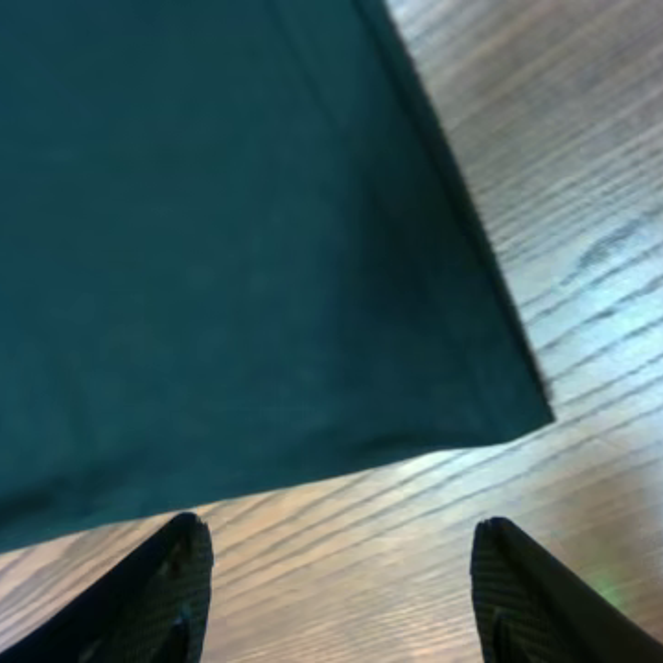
side offset the dark fabric at column 133, row 302 - 3 inches to the left
estimated depth of the dark fabric at column 133, row 302 - 8 inches
